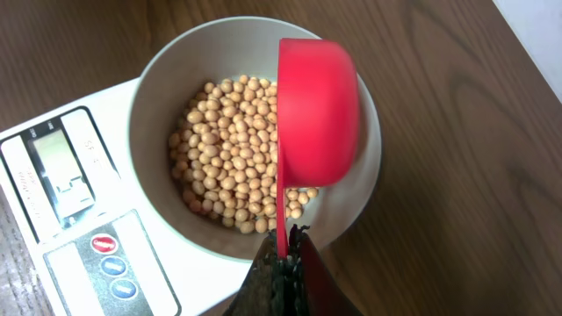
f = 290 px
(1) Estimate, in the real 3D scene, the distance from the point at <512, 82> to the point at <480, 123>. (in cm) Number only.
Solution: 6.9
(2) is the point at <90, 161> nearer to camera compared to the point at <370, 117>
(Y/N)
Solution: N.
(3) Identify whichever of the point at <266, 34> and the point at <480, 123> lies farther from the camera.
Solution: point at <480, 123>
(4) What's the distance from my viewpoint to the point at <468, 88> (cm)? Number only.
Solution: 27.9
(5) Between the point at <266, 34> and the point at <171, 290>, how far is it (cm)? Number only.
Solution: 15.6
